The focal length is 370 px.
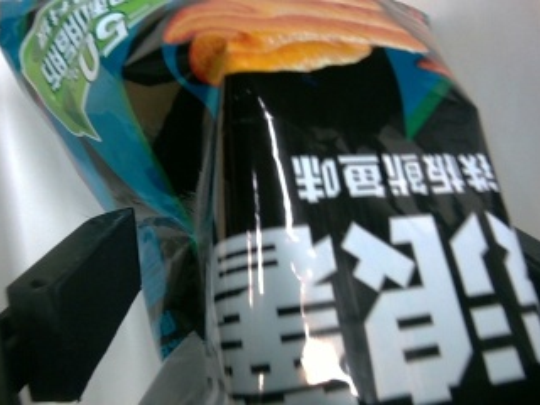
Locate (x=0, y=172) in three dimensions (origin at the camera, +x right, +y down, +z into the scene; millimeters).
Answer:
(-102, -11, 134)

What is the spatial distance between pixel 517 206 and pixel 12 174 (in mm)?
194

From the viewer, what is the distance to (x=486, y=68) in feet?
0.473

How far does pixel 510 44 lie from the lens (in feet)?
0.442

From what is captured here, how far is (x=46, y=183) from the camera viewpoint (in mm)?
140

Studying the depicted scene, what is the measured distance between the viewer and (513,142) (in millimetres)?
140

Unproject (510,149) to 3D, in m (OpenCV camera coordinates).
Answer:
(0.091, -0.020, 0.142)

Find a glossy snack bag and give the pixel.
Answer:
(338,210)

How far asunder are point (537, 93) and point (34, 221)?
0.188m

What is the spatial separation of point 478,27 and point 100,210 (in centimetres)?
16.5

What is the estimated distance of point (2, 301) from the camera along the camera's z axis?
0.125 metres

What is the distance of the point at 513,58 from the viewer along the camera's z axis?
134 millimetres

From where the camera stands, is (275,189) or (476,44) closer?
(275,189)

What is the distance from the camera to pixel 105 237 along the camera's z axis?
74 mm

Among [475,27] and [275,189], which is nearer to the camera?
[275,189]

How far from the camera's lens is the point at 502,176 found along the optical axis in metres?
0.147

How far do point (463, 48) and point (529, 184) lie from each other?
60mm
